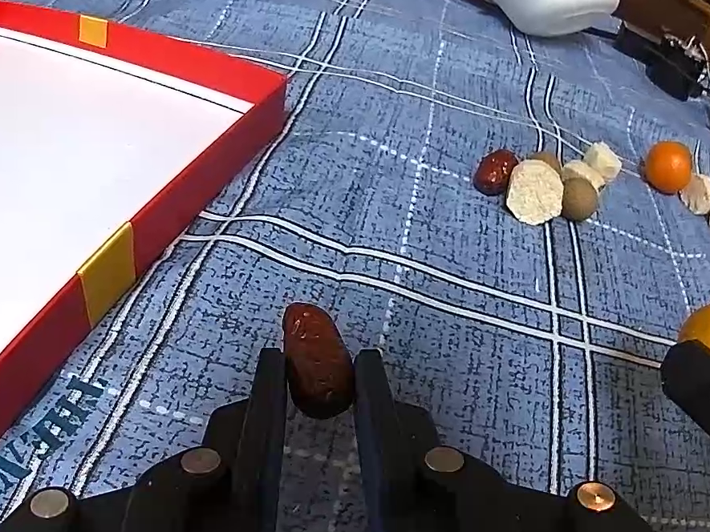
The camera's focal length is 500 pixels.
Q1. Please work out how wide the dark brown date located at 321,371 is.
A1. 1.5 cm

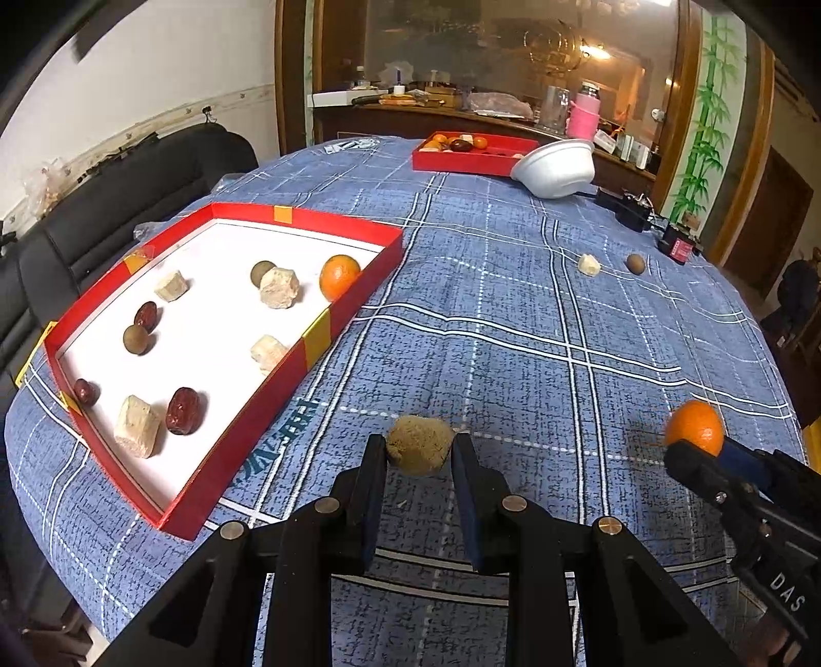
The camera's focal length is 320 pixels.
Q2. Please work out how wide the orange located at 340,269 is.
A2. 3.0 cm

